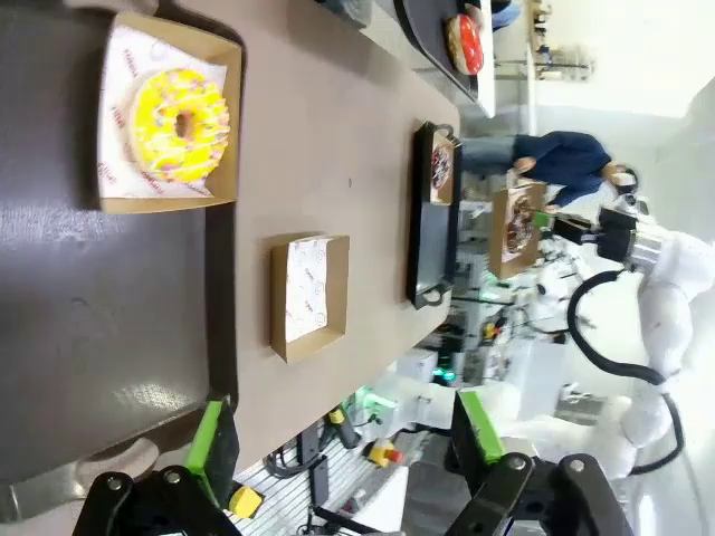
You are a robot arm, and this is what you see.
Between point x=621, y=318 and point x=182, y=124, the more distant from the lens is point x=621, y=318.
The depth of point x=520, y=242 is 581 millimeters.
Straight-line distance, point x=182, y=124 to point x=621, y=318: 4232 millimeters.
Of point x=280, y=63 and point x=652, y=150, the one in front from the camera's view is point x=280, y=63.
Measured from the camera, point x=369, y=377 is 720 millimeters away.
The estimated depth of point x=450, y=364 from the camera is 2865 millimeters.
